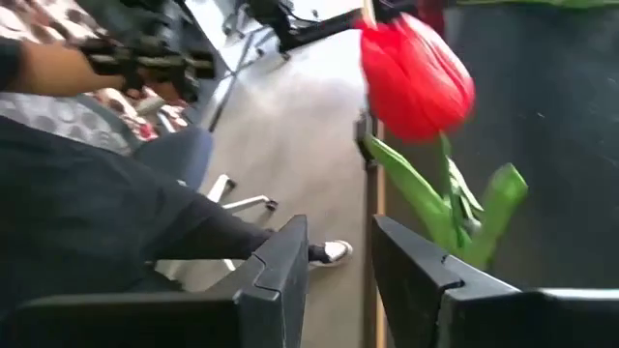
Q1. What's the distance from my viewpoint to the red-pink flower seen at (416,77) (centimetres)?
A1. About 10 centimetres

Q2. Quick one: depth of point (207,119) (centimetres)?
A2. About 263 centimetres

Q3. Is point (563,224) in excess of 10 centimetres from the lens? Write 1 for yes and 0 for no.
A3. 1

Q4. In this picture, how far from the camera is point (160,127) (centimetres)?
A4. About 157 centimetres

